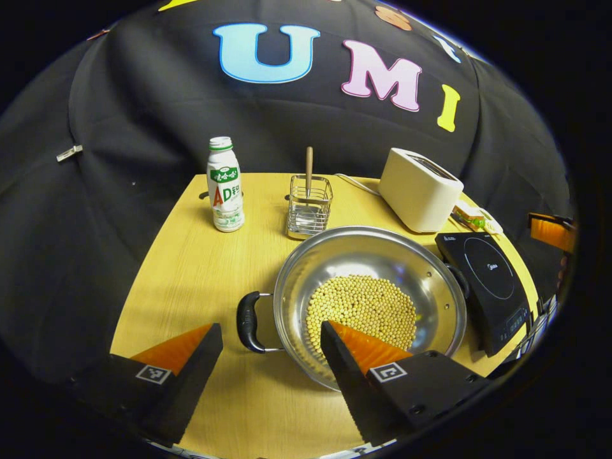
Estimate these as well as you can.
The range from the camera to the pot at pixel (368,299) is 28.9 cm.
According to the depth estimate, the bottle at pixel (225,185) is 31.3 cm from the camera.
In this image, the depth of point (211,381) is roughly 15.3 cm.
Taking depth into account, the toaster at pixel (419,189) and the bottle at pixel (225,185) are 41.5 cm apart.
